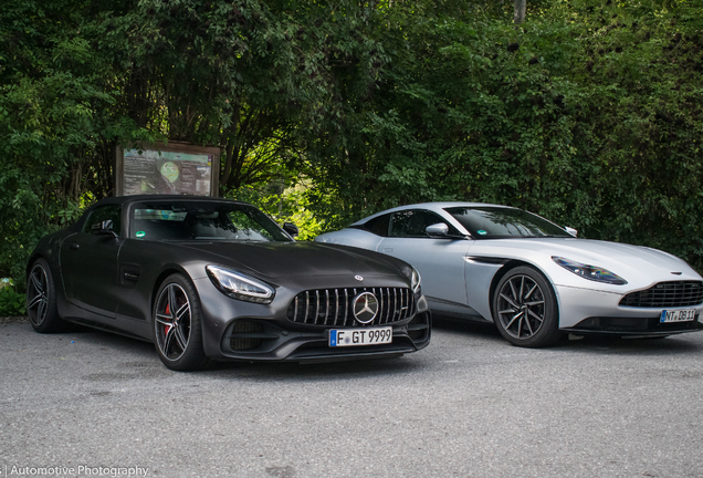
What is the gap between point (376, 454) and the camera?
359cm

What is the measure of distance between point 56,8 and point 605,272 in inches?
276

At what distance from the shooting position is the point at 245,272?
520 cm

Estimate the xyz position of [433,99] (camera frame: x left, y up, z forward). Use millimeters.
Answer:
(-1412, 2398, 12859)

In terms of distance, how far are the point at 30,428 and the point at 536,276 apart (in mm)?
4412

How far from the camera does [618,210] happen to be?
13422 mm

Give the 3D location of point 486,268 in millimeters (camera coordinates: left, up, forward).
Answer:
(-1306, -283, 7234)

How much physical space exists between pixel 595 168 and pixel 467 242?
6277 millimetres

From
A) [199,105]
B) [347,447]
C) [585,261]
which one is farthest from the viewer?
[199,105]

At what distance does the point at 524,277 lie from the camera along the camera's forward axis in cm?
687

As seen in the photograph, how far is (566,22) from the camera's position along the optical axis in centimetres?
1419

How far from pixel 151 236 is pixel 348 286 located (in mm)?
1901

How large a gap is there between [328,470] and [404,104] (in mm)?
10373

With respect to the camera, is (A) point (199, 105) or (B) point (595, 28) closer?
(A) point (199, 105)

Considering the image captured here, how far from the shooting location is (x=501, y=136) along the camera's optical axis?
41.5 feet

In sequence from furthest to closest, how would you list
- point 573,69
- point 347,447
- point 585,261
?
point 573,69 → point 585,261 → point 347,447

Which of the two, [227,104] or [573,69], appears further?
[573,69]

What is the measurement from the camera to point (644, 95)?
1335 centimetres

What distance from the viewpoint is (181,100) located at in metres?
10.2

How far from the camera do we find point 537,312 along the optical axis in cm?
677

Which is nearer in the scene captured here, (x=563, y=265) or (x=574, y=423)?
(x=574, y=423)

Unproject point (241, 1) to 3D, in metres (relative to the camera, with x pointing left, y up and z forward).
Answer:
(1.34, 2.89, 9.13)

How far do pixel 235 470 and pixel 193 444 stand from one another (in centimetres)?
45
